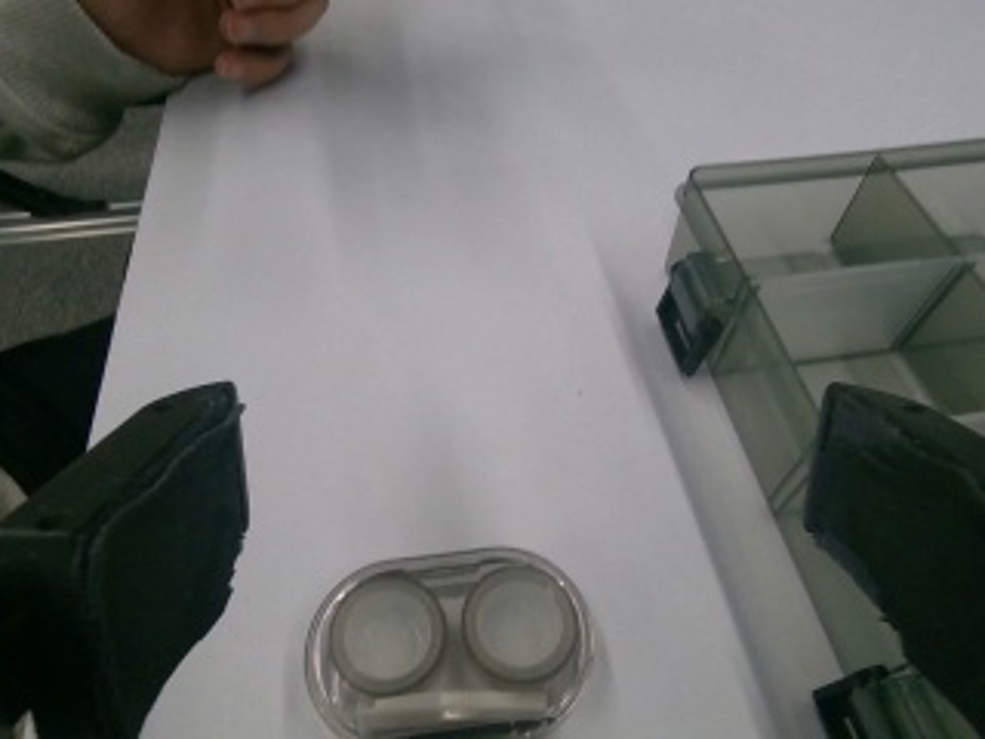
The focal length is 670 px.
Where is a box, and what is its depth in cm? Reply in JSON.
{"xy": [931, 278], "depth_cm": 18.7}
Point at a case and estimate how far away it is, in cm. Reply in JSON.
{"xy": [447, 645], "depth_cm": 14.9}
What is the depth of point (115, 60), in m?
0.278
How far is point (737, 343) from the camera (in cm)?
18.5
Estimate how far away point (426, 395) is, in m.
0.208
